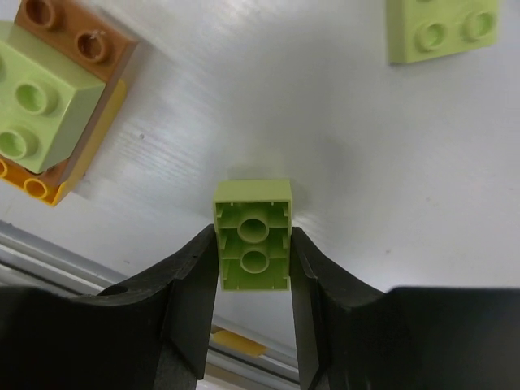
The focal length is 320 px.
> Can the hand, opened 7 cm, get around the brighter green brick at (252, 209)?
yes
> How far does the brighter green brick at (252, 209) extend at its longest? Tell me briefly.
4.8 cm.
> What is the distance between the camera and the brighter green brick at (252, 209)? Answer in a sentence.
It's about 13.1 cm away.
